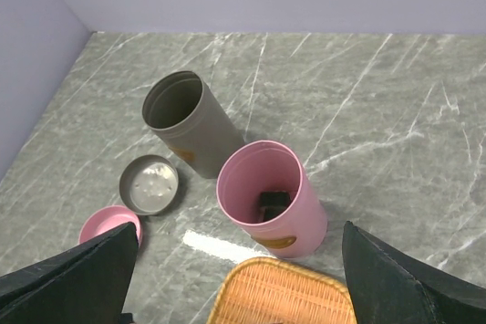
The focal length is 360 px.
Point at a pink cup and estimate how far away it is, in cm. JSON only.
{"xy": [264, 166], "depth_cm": 47.6}
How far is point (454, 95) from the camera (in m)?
0.535
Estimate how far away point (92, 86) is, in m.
0.870
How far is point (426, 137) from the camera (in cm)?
52.3
